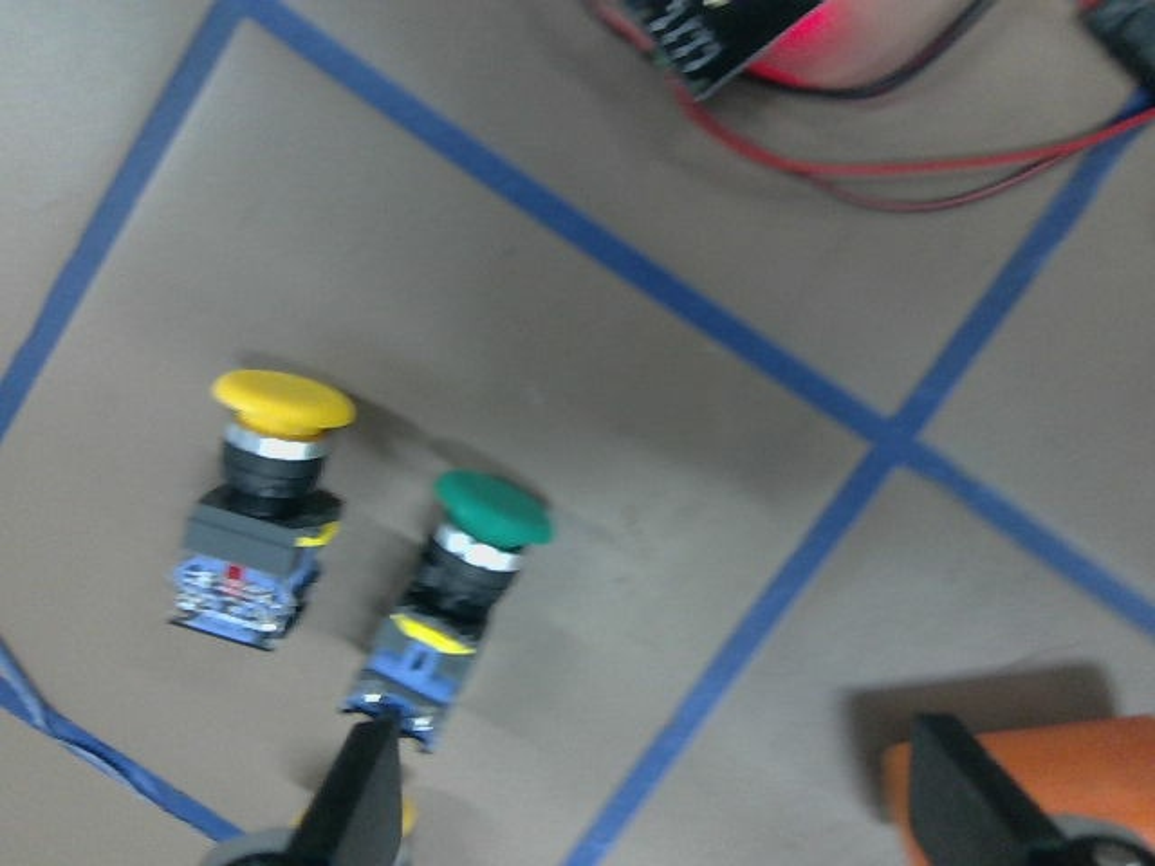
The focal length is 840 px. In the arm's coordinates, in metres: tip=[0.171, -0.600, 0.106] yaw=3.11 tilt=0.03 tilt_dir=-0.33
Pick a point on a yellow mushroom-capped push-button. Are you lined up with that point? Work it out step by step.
Yellow mushroom-capped push-button: at (275, 405)
Going straight down, the gripper lands at: (632, 576)
Gap right in the picture: about -0.101 m
Gap up in the picture: about 0.060 m
Picture right, in the arm's axes = (cos(yaw), sin(yaw)) = (cos(3.11), sin(3.11)) = (-1.000, 0.032)
Picture up, in the arm's axes = (-sin(yaw), cos(yaw)) = (-0.032, -1.000)
Move = gap right * picture right + gap up * picture up = -0.101 * (-1.000, 0.032) + 0.060 * (-0.032, -1.000) = (0.099, -0.063) m
New position = tip + move = (0.171, -0.600) + (0.099, -0.063) = (0.270, -0.663) m
Length of the move = sqrt(0.099^2 + (-0.063)^2) = 0.117 m
Lined up (within 0.02 m)? 0.117 >= 0.02, so no
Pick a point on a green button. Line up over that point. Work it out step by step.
Green button: at (508, 518)
Going straight down, the gripper lands at: (632, 576)
Gap right in the picture: about -0.037 m
Gap up in the picture: about 0.025 m
Picture right, in the arm's axes = (cos(yaw), sin(yaw)) = (cos(3.11), sin(3.11)) = (-1.000, 0.032)
Picture up, in the arm's axes = (-sin(yaw), cos(yaw)) = (-0.032, -1.000)
Move = gap right * picture right + gap up * picture up = -0.037 * (-1.000, 0.032) + 0.025 * (-0.032, -1.000) = (0.036, -0.026) m
New position = tip + move = (0.171, -0.600) + (0.036, -0.026) = (0.207, -0.626) m
Length of the move = sqrt(0.036^2 + (-0.026)^2) = 0.044 m
Lined up already (within 0.02 m)? 0.044 >= 0.02, so no
